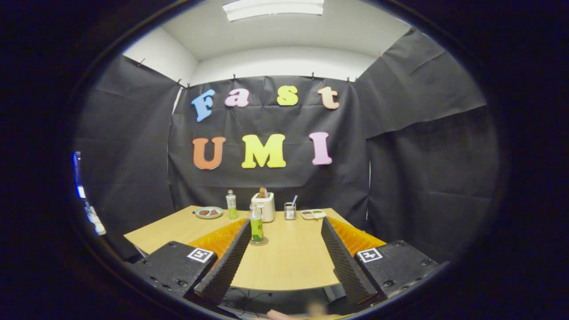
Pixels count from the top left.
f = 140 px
- What's the depth of the white toaster at pixel (266, 207) in this frame?
A) 219 millimeters
B) 786 millimeters
C) 415 millimeters
- B
- Guess how far the shallow tray at pixel (312, 214) is from the lens.
A) 1558 millimeters
B) 859 millimeters
- B
- Please report the distance between the lens and the small cup-like holder at pixel (290, 211).
A) 1206 millimeters
B) 856 millimeters
C) 608 millimeters
- B
- What's the depth to the small round coaster at pixel (260, 243)?
A) 828 millimeters
B) 332 millimeters
C) 524 millimeters
D) 210 millimeters
- C
